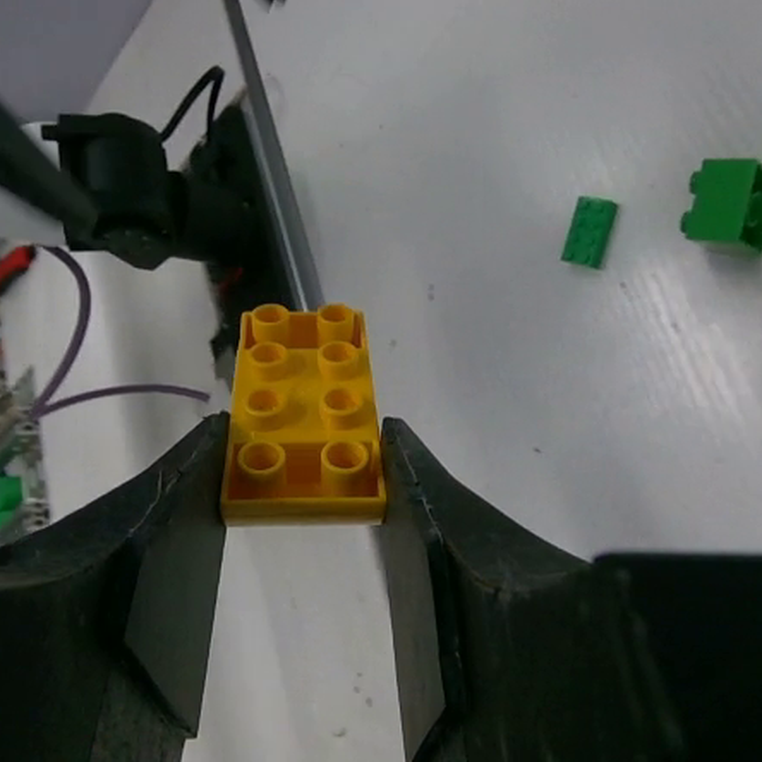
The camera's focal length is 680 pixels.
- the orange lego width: 1.2 inches
